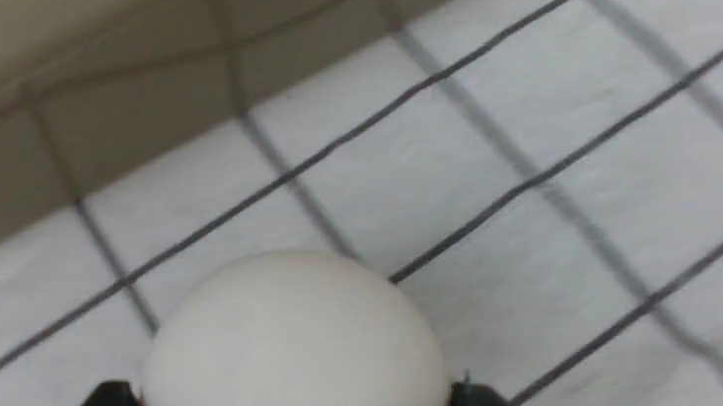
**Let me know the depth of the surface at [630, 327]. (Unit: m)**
0.189 meters

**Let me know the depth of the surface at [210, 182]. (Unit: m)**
0.201 meters

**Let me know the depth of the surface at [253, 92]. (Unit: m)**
0.203 meters

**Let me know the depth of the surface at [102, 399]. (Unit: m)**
0.105 meters

